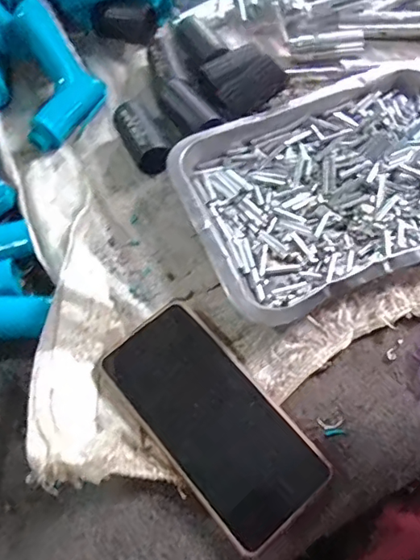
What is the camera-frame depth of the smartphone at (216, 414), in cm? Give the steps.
Edges: (132, 333), (293, 520)
True size parallel to the image plane ≈ 16.4 cm
Size in the image = √((293 − 132)² + (520 − 333)²) = 247 px
Focal length ≈ 520 px
Depth = focal length × true size ÷ size in the image = 520 × 16.4 ÷ 247 = 34.5 cm
